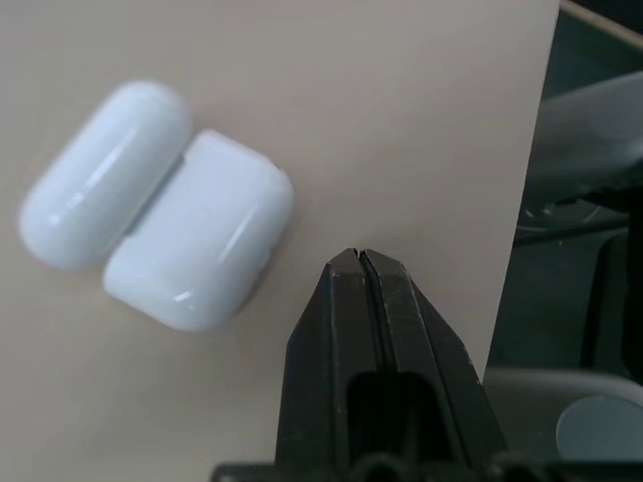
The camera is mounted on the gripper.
Prompt: Of the two, the white case seen at column 196, row 241 and pixel column 495, row 218, which one is farther back? Use a full sentence.
Response: Comparing the white case seen at column 196, row 241 with pixel column 495, row 218, the object at greater depth is pixel column 495, row 218.

Prompt: What is the distance between the camera and pixel column 385, row 363? In cm, please. Use a full sentence.
Response: The camera sees pixel column 385, row 363 at a depth of 6.1 cm.

Prompt: From where the camera sits, does pixel column 279, row 221 lie nearer than pixel column 392, row 336? Write 1 for yes and 0 for no.
Response: 0

Prompt: Measure pixel column 385, row 363 to the white case seen at column 196, row 241, straight line. In cm, please. Reply in plain English.
Response: Straight-line distance, pixel column 385, row 363 to the white case seen at column 196, row 241: 4.8 cm.

Prompt: please estimate depth for pixel column 383, row 318
In cm, please. Use a full sentence.
Response: The distance between the lens and pixel column 383, row 318 is 6.7 cm.

